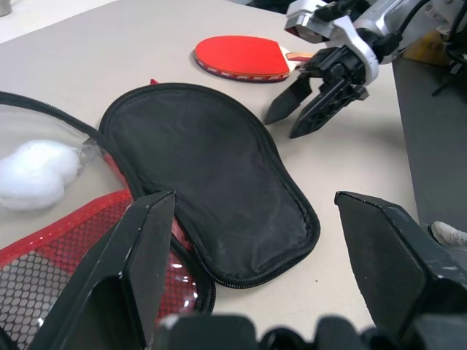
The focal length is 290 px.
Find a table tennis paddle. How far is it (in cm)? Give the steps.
Position in the image: (237, 57)
Edges: (194, 52), (296, 64)
Size in the image = √((296 − 194)² + (64 − 52)²) = 103 px
True size ≈ 15.8 cm
Depth = focal length × true size / size in the image = 290 × 15.8 / 103 = 44.5 cm
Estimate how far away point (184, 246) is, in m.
0.207
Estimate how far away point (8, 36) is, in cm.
41.3
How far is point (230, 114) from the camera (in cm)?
32.3
